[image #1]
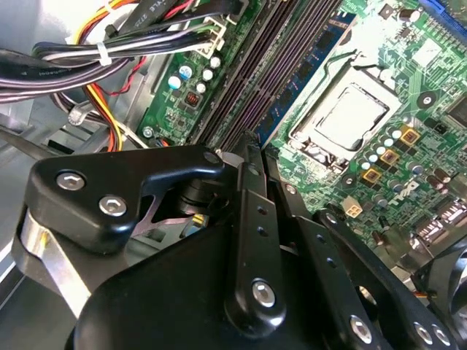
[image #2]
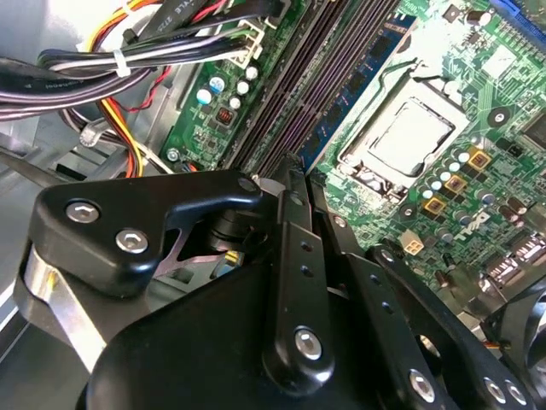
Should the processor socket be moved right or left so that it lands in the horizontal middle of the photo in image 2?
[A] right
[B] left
B
